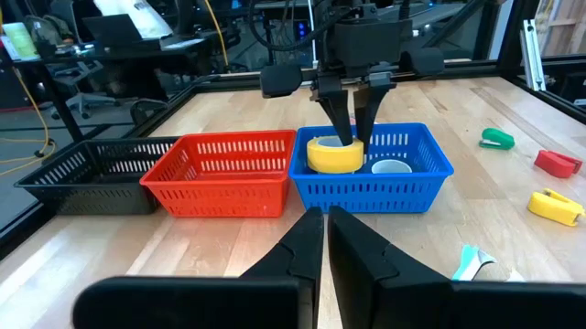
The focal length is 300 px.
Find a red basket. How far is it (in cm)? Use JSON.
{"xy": [234, 170], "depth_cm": 40.5}
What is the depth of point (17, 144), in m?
2.788
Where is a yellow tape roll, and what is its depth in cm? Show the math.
Pixel: (332, 158)
Opposite edges: (308, 154), (363, 154)
Size in the image = 363 - 308 = 55 px
True size ≈ 5.9 cm
Distance from the camera = focal length × true size / size in the image = 300 × 5.9 / 55 = 32.2 cm
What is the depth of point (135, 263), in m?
0.282
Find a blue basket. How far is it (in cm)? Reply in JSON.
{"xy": [363, 191], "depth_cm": 29.2}
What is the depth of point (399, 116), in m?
0.525
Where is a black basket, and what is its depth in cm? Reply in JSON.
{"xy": [94, 175], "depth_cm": 41.8}
